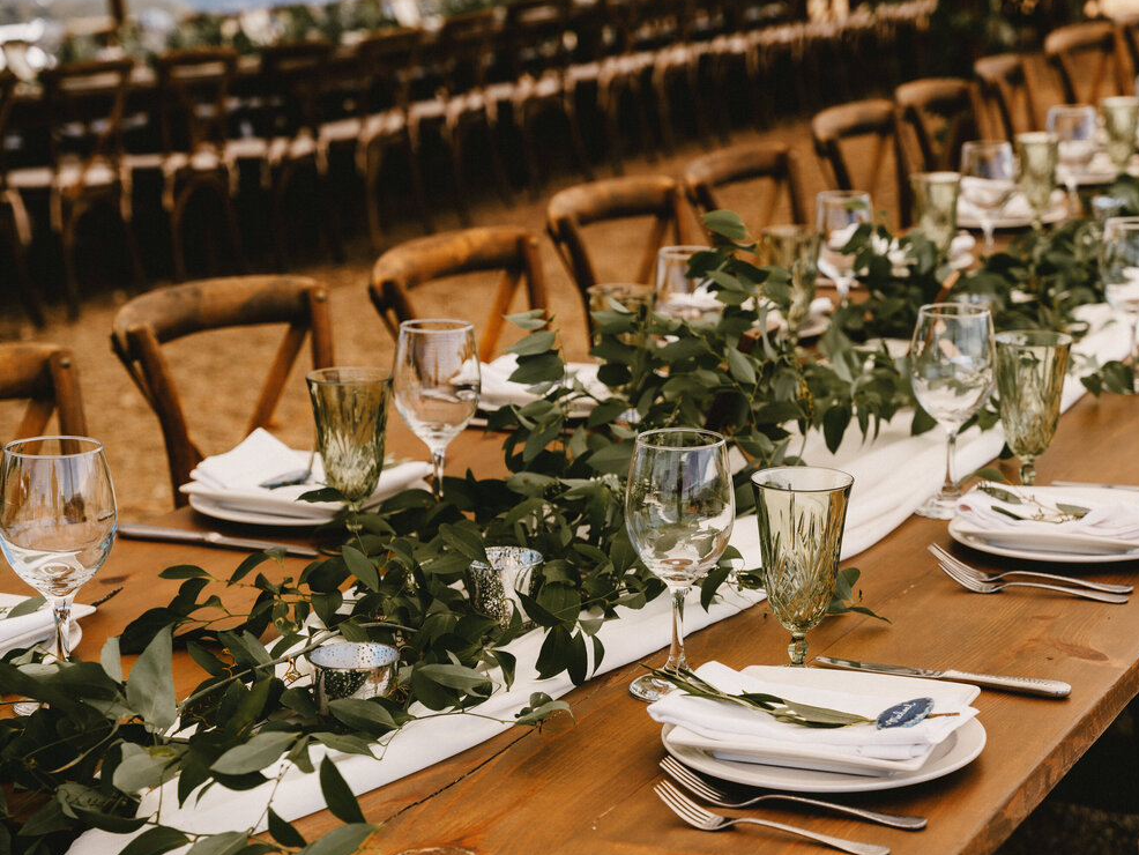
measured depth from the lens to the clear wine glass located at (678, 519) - 1.72 m
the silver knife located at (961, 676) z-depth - 1.79 m
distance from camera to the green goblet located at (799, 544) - 1.74 m
